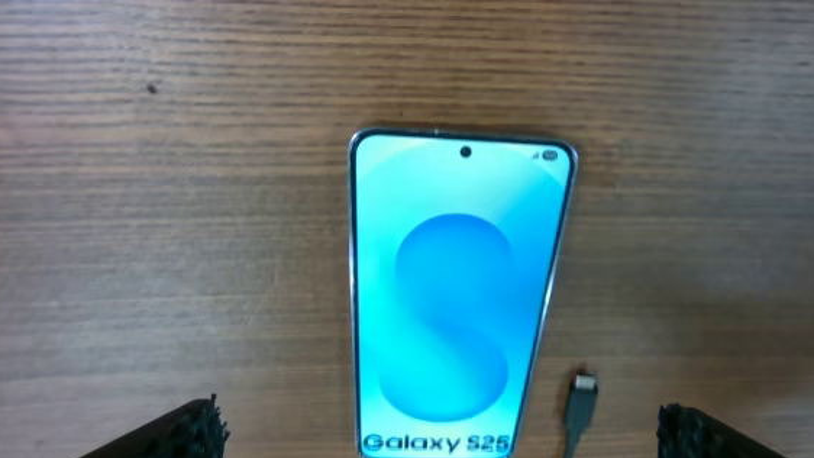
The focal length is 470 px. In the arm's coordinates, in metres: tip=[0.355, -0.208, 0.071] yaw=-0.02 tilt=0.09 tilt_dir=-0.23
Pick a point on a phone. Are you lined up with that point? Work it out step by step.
Phone: pixel (456, 194)
Going straight down, the gripper lands at: (428, 263)
Gap right in the image ≈ 0.010 m
Gap up in the image ≈ 0.024 m
Image right, in the arm's axes = (cos(yaw), sin(yaw)) = (cos(-0.02), sin(-0.02)) = (1.000, -0.020)
Image up, in the arm's axes = (-sin(yaw), cos(yaw)) = (0.020, 1.000)
Move = gap right × image right + gap up × image up = 0.010 × (1.000, -0.020) + 0.024 × (0.020, 1.000) = (0.010, 0.024) m
Goal = tip + move = (0.355, -0.208) + (0.010, 0.024) = (0.365, -0.184) m
Distance to move = √(0.010² + 0.024²) = 0.026 m
Lined up (within 0.02 m)? 0.026 ≥ 0.02, so no
